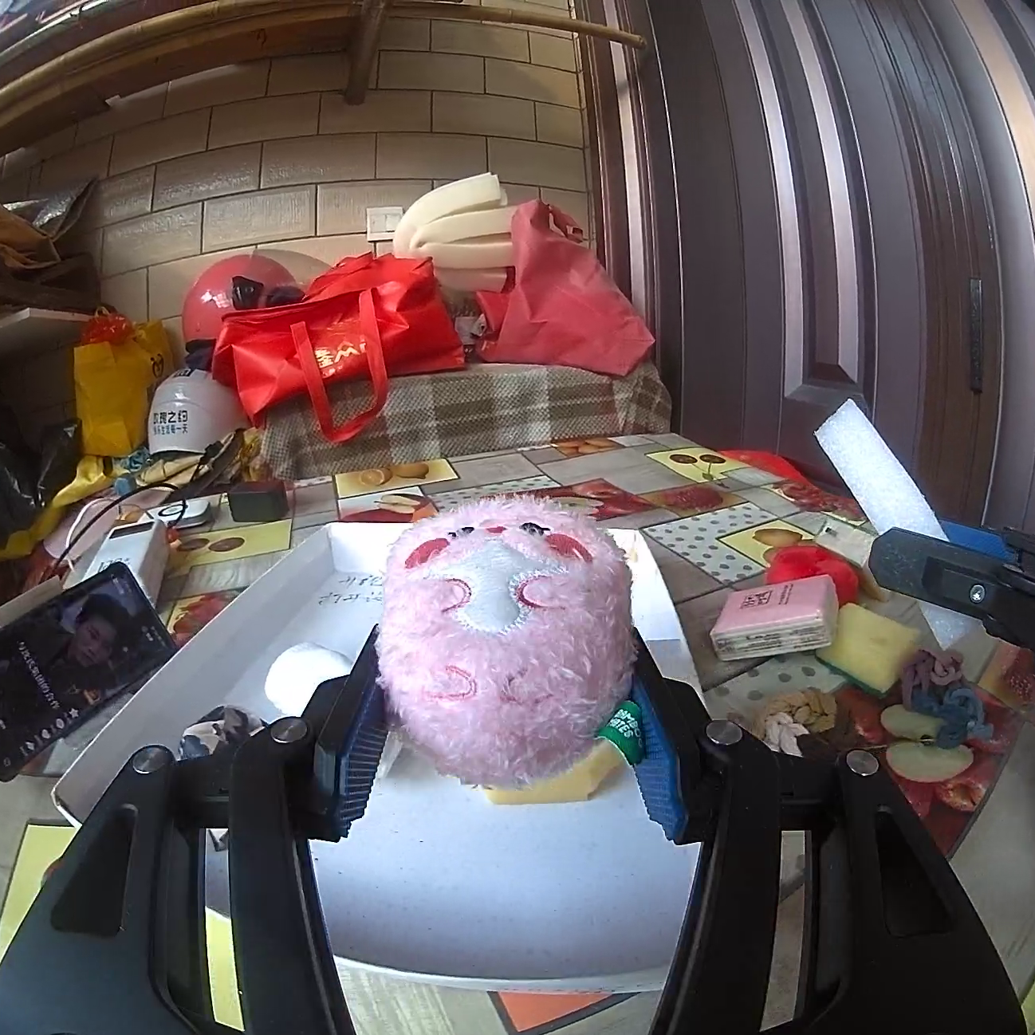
### How far apart, point to point, are the yellow sponge at <870, 649> and the white tray at <445, 887>?
About 0.249 m

### I need the width of the pink pompom.
About 0.052 m

### Can you measure the pink pompom at <507, 624> to the red plush apple at <808, 559>?
About 0.284 m

### Work out whether the pink pompom or the white tray is the more distant one.
The white tray

